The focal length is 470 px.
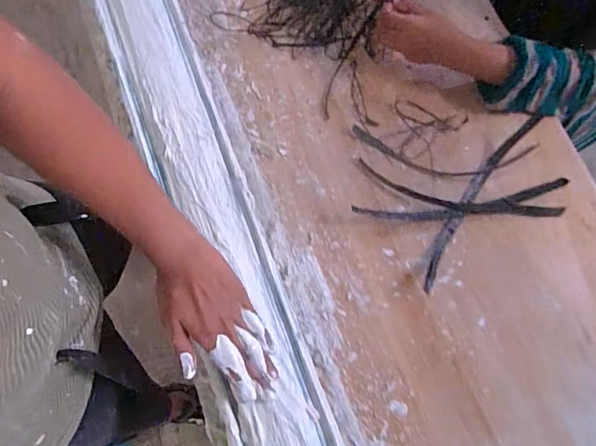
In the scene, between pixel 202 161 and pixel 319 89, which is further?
pixel 319 89

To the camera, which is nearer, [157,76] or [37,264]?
[37,264]

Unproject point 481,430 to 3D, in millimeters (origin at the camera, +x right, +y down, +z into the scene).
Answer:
(221, 251, 563)

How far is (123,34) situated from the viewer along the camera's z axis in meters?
0.643

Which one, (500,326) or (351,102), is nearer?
(500,326)

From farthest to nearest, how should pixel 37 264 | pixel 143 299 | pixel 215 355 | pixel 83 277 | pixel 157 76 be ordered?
pixel 143 299 → pixel 157 76 → pixel 83 277 → pixel 215 355 → pixel 37 264

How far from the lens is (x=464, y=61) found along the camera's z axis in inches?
25.07

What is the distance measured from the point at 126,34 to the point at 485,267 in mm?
580

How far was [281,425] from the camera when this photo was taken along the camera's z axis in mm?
511

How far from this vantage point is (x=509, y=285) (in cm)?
61.0

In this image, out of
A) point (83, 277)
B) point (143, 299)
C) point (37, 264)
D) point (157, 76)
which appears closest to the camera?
point (37, 264)

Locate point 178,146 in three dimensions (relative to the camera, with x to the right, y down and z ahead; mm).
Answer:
(-153, -97, 593)

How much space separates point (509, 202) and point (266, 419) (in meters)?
0.421

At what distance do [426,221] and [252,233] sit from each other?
0.239 m

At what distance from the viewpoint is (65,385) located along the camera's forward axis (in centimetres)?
48.4

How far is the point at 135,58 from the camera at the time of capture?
2.068 feet

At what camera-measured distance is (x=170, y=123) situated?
0.601m

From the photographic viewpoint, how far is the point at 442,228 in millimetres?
628

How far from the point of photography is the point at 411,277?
612 millimetres

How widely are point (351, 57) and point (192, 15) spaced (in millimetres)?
251

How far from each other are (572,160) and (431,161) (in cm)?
19.1

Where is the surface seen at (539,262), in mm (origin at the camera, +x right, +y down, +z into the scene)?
(318, 53, 615)

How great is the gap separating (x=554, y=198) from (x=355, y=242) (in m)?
0.276
